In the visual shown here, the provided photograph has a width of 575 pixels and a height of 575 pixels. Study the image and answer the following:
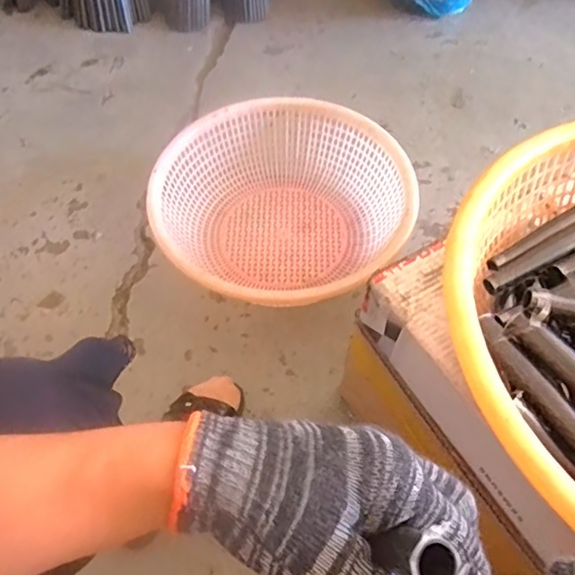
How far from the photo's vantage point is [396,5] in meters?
1.23

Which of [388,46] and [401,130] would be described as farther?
[388,46]

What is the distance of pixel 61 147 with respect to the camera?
102.9 centimetres

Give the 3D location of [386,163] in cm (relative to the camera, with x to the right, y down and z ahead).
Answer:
(16.3, -20.4, 88.0)

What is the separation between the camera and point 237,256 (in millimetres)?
900

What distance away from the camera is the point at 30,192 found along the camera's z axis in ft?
3.17

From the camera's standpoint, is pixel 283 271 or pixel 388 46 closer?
pixel 283 271

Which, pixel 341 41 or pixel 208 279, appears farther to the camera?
pixel 341 41

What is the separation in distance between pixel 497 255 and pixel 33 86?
1057 mm

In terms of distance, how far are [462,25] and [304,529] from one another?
1.31 metres

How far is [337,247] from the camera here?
2.980 feet

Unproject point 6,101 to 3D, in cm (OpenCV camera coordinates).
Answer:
(-57.8, -38.3, 110.0)

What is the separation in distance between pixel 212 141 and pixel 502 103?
2.032 feet

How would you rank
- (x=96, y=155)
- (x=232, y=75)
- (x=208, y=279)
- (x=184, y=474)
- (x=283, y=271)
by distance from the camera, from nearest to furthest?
1. (x=184, y=474)
2. (x=208, y=279)
3. (x=283, y=271)
4. (x=96, y=155)
5. (x=232, y=75)

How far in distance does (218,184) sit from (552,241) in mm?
611

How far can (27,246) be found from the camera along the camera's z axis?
2.988 feet

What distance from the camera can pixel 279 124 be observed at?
3.107ft

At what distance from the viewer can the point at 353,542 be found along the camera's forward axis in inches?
8.28

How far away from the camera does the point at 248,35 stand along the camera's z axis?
1219 millimetres

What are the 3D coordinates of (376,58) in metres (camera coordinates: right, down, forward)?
(0.196, -0.504, 1.177)

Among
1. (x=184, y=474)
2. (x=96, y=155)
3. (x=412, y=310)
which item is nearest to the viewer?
(x=184, y=474)

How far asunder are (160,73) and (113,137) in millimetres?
203

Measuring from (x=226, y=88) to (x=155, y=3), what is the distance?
1.090 ft
